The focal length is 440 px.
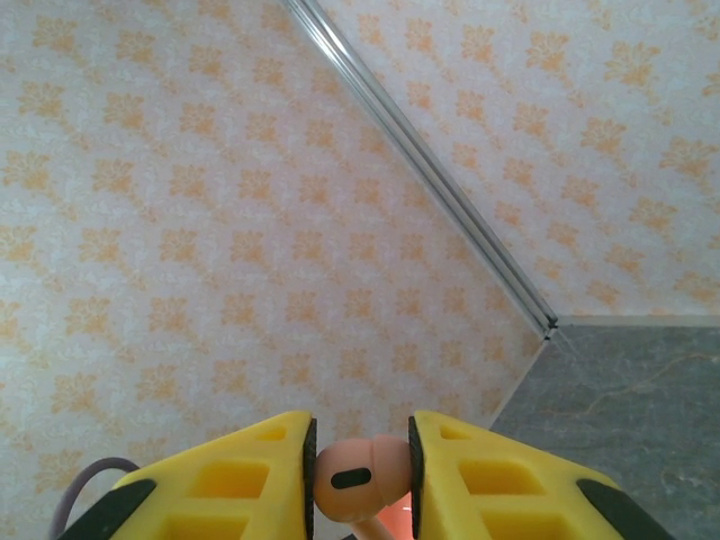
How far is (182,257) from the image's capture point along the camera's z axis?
2.015 ft

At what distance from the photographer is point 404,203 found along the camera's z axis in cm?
77.3

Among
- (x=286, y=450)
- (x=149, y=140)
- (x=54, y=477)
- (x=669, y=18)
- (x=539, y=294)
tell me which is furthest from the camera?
(x=539, y=294)

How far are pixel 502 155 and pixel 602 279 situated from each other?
258mm

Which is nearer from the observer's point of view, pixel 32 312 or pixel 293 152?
pixel 32 312

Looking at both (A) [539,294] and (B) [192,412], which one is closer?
(B) [192,412]

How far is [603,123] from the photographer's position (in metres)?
0.529

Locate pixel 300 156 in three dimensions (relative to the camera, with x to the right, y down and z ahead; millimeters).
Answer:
(-102, -175, 703)

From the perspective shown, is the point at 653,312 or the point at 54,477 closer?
the point at 54,477

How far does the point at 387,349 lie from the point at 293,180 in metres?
0.313

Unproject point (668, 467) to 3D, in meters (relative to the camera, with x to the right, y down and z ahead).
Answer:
(0.325, 0.215, 0.465)

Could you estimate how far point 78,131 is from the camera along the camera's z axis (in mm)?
578

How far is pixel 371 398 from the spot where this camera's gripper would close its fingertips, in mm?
639

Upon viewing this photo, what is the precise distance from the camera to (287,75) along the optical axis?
2.327 feet

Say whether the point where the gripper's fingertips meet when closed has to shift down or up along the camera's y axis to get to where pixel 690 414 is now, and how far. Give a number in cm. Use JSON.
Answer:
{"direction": "down", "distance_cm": 13.3}

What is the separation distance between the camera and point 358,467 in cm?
8.7

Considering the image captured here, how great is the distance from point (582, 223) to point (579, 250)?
5.7 cm

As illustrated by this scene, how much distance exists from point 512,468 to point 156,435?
0.618 metres

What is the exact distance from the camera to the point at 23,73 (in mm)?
561

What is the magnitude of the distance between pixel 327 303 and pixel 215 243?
0.192 metres

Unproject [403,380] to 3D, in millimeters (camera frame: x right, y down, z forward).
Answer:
(65, 191, 733)

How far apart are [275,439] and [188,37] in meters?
0.727

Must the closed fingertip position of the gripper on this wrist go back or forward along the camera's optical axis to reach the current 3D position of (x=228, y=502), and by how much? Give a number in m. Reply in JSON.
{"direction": "back", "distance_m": 0.035}

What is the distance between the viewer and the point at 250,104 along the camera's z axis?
679mm

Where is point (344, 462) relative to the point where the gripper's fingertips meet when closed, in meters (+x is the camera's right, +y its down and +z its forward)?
(-0.004, 0.004, -0.006)

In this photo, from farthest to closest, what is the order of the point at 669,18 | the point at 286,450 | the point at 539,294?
the point at 539,294 > the point at 669,18 > the point at 286,450

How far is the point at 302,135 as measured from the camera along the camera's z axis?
0.708 meters
